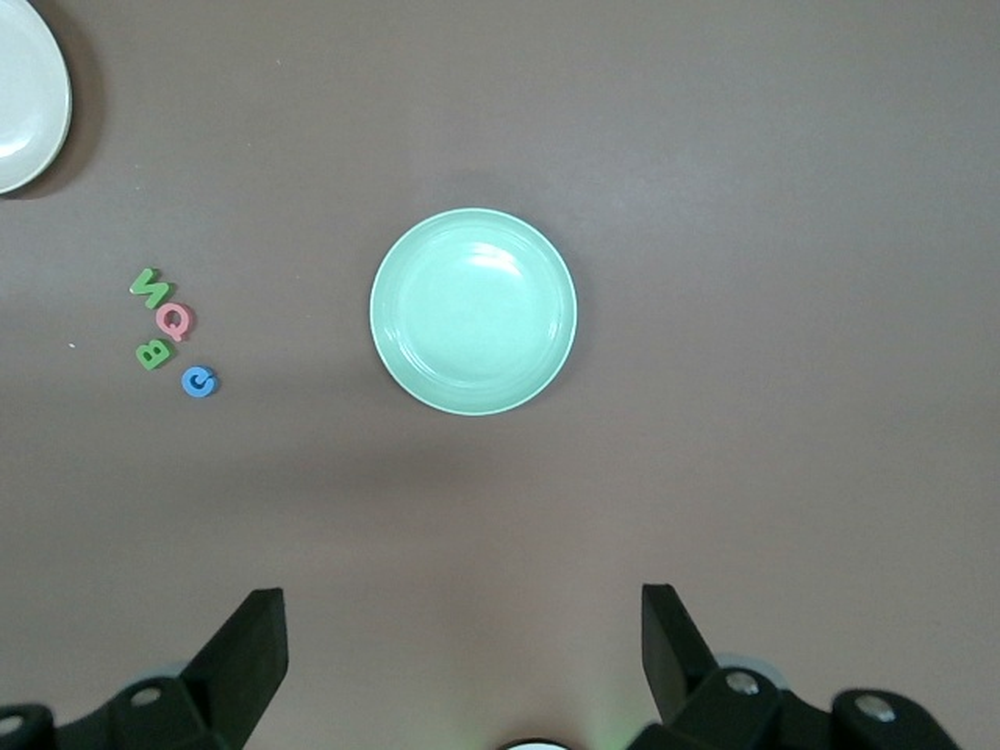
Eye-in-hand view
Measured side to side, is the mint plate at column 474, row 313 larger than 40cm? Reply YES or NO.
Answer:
NO
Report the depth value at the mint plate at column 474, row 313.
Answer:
60.1cm
